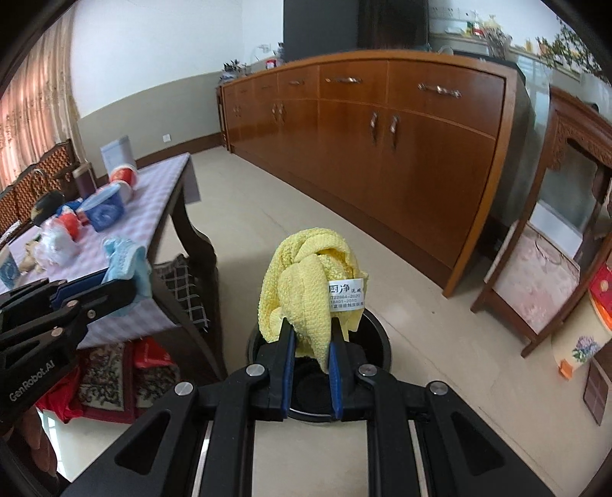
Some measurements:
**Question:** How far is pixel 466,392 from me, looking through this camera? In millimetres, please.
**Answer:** 466 mm

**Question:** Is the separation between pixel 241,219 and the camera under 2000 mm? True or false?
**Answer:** true

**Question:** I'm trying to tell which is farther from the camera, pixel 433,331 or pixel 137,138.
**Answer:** pixel 137,138

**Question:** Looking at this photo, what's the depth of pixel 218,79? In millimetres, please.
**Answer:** 1902 mm

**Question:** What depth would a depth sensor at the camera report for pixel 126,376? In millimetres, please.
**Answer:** 399 mm

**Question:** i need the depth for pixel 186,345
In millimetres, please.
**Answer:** 356 mm

